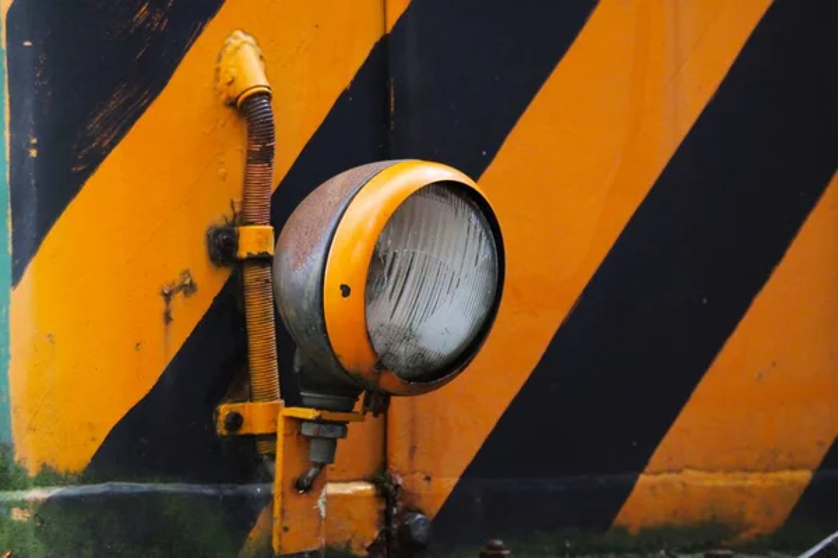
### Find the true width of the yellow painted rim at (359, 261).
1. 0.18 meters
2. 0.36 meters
1

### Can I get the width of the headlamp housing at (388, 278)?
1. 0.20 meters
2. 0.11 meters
1

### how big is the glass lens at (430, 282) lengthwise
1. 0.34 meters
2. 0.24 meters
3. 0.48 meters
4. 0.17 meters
4

